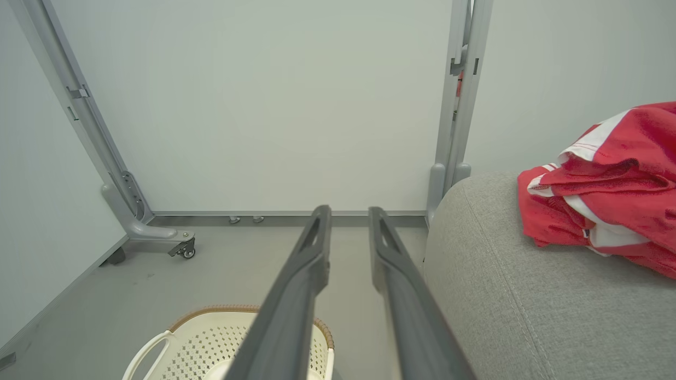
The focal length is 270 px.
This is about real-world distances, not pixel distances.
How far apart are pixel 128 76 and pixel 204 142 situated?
25.0 cm

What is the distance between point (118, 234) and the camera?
2.545 feet

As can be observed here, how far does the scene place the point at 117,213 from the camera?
0.766 metres

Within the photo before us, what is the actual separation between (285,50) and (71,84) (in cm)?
58.1

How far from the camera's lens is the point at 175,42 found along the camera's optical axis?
0.643 m

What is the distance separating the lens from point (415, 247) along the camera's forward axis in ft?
2.556

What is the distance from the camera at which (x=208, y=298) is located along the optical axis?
687 mm

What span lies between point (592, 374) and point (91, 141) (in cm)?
103.5

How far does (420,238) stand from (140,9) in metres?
0.942

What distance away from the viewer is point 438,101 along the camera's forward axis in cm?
65.8

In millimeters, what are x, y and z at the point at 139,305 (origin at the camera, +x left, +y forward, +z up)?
(519, 684, -304)

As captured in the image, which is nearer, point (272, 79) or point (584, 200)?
point (584, 200)

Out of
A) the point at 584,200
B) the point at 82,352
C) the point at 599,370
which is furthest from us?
the point at 82,352

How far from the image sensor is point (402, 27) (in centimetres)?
58.7

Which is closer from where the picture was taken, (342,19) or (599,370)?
(599,370)

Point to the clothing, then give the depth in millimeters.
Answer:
[619,181], 228 millimeters

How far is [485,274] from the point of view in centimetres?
30.7

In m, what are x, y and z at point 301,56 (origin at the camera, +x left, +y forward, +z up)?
(0.086, 0.637, 0.318)
